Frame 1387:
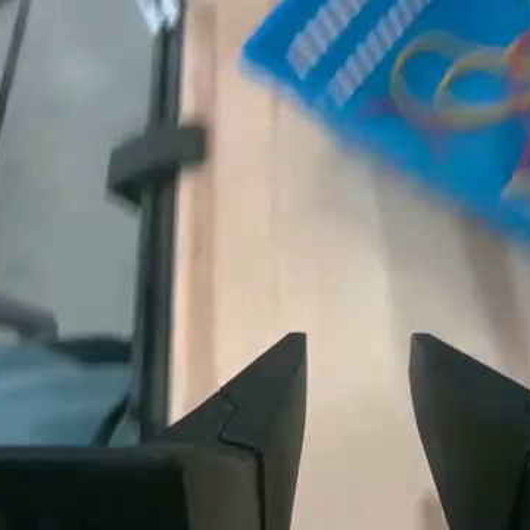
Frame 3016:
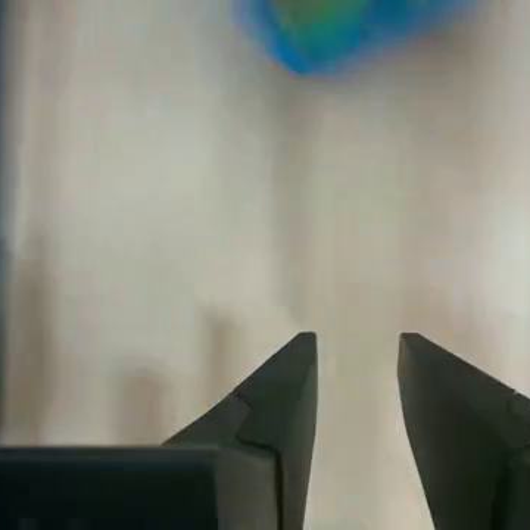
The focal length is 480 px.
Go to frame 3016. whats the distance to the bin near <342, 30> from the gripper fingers Looks like 6.3 in.
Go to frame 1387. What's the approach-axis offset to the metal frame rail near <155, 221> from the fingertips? Approx. 5.3 in.
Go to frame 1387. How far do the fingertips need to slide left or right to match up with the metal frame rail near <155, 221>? 3.5 in to the left, more or less.
